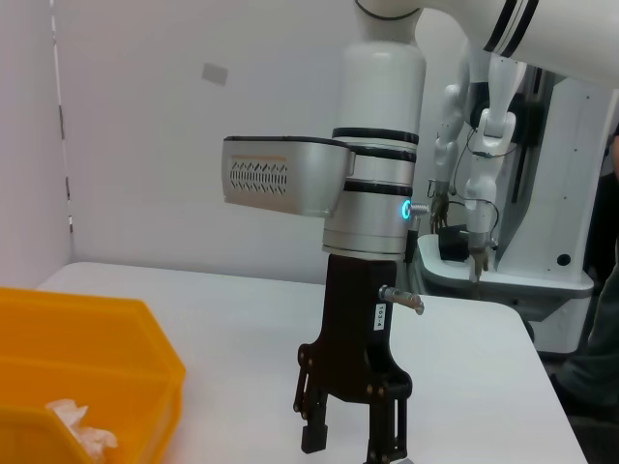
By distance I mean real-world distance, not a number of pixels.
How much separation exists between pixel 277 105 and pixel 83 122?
0.246 meters

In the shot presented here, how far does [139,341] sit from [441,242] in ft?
5.810

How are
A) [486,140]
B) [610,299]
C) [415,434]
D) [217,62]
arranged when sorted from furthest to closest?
[486,140] → [610,299] → [217,62] → [415,434]

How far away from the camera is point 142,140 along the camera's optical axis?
746 millimetres

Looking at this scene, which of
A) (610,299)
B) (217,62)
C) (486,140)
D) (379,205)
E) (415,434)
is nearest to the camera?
(379,205)

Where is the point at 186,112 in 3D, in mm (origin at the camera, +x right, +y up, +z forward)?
(-144, 151, 728)

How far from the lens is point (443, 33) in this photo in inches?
92.11

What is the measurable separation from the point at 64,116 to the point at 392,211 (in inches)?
21.12

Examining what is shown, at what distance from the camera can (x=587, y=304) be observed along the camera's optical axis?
196.7 centimetres

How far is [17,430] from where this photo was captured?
342mm

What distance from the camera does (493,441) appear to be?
50.5cm

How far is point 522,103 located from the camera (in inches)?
71.98

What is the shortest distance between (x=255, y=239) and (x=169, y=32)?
0.273 m

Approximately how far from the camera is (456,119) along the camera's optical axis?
7.081 feet

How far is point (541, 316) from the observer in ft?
6.521

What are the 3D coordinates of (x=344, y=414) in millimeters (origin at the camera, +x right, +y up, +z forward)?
(37, -161, 528)

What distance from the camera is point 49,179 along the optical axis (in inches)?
29.02

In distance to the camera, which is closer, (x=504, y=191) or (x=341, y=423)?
(x=341, y=423)

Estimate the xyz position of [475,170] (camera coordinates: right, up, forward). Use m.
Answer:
(0.515, 0.192, 1.769)

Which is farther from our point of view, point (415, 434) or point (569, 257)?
point (569, 257)

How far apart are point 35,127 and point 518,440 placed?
610mm

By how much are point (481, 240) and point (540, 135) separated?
37.5 centimetres

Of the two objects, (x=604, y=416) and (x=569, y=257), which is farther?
(x=569, y=257)
